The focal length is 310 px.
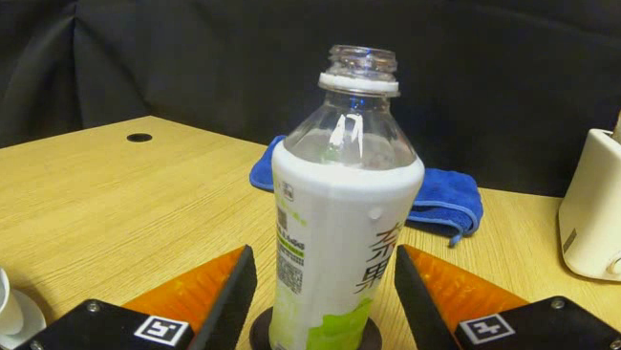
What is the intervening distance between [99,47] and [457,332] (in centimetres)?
86.6

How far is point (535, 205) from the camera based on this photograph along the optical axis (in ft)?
1.103

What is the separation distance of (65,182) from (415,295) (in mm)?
450

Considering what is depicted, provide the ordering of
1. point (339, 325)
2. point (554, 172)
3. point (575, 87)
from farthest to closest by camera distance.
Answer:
point (554, 172) → point (575, 87) → point (339, 325)

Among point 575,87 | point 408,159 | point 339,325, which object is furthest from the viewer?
point 575,87

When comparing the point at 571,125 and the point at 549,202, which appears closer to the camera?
the point at 571,125

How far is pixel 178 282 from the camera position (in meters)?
0.118

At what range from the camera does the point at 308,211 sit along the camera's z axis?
0.328 ft

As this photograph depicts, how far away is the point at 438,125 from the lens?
14.59 inches

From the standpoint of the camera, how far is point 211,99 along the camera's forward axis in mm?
517

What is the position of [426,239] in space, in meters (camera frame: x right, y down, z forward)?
(0.114, 0.077, 0.288)

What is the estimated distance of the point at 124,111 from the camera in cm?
63.3

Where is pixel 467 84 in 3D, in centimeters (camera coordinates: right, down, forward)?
(19.3, -11.8, 32.6)

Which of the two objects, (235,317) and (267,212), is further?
(267,212)

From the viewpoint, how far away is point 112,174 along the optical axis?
0.382 meters

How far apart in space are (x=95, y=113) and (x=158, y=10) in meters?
0.402

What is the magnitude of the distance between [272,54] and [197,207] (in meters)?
0.272

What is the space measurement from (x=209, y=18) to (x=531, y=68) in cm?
49.6

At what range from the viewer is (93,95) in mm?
657

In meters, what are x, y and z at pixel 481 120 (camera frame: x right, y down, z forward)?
(0.217, -0.070, 0.341)

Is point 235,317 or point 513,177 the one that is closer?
point 235,317

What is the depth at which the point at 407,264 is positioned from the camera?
0.140 m

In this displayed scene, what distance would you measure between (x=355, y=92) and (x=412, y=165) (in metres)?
0.034
